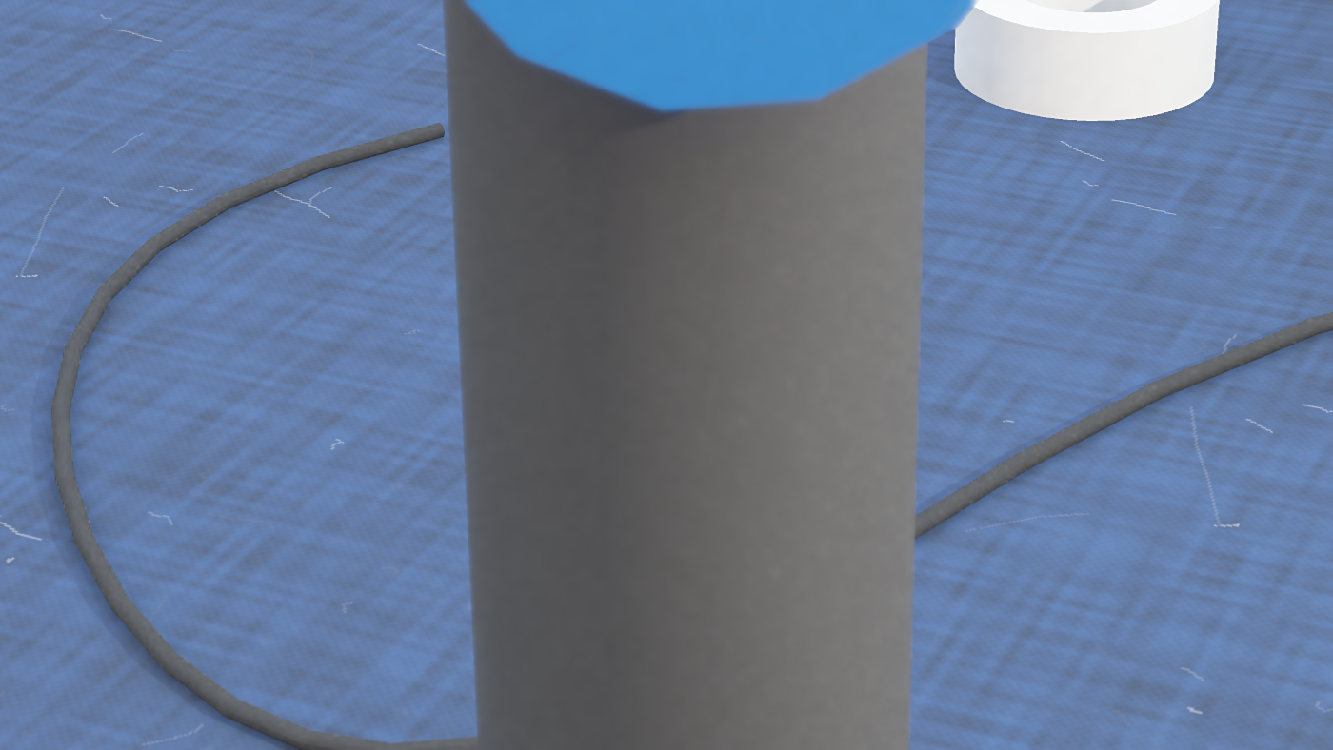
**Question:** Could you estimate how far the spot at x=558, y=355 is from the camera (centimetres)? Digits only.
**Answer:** 28.0

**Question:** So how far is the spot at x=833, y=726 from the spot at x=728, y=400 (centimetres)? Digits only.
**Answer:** 3.8

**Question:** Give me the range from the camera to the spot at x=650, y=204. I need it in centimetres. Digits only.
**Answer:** 27.0

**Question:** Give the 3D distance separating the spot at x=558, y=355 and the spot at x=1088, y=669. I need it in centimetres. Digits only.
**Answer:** 21.0

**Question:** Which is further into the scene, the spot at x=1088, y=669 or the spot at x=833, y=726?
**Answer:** spot at x=1088, y=669

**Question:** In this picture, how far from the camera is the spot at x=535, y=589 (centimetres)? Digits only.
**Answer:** 29.4

